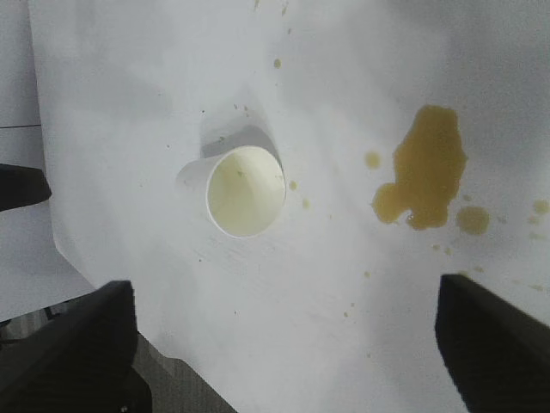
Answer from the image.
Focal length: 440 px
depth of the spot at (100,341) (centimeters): 10
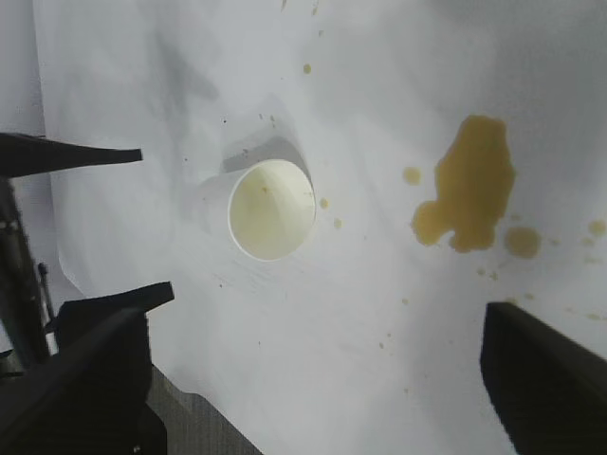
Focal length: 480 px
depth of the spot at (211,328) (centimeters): 48
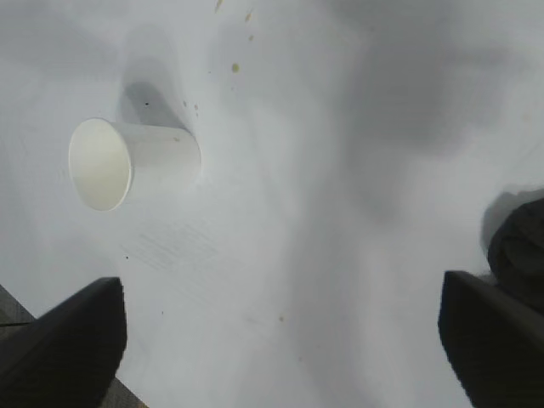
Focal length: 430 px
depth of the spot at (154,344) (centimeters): 43
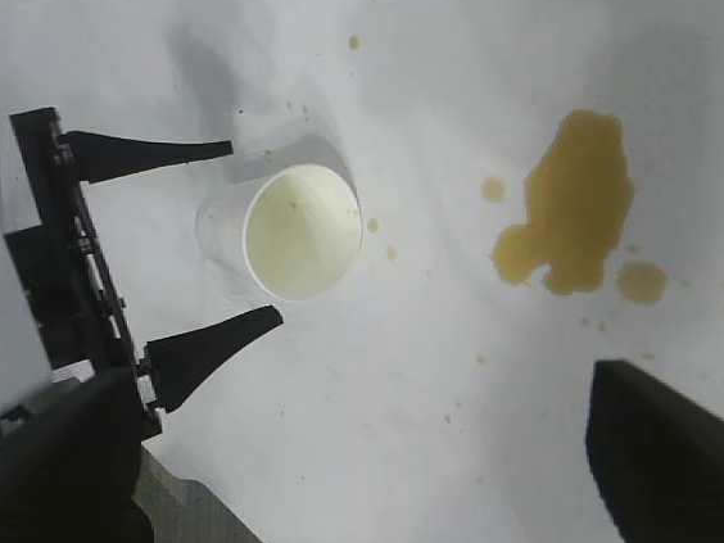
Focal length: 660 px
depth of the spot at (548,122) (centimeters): 27
